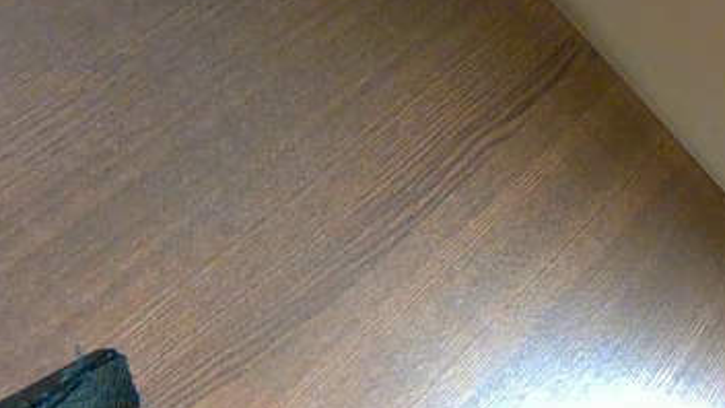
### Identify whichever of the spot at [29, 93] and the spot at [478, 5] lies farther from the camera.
The spot at [478, 5]

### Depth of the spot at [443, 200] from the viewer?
44.9 centimeters

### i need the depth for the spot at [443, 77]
47.0 centimeters

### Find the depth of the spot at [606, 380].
43.9 centimeters

